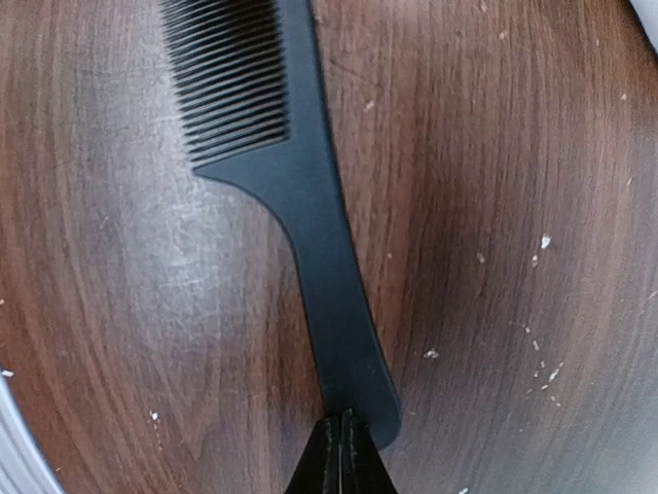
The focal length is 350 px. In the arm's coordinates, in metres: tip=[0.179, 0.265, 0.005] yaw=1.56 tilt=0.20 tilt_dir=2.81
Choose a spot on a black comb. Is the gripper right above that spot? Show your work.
Black comb: at (243, 56)
Spot straight below the gripper: (339, 426)
Offset right in the image ≈ -0.020 m
Offset up in the image ≈ 0.101 m
Image right, in the arm's axes = (cos(yaw), sin(yaw)) = (cos(1.56), sin(1.56)) = (0.011, 1.000)
Image up, in the arm's axes = (-sin(yaw), cos(yaw)) = (-1.000, 0.011)
Move = offset right × image right + offset up × image up = -0.020 × (0.011, 1.000) + 0.101 × (-1.000, 0.011) = (-0.101, -0.019) m
New position = tip + move = (0.179, 0.265) + (-0.101, -0.019) = (0.078, 0.246) m
Length of the move = √((-0.101)² + (-0.019)²) = 0.103 m
Lined up (within 0.02 m)? 0.103 ≥ 0.02, so no
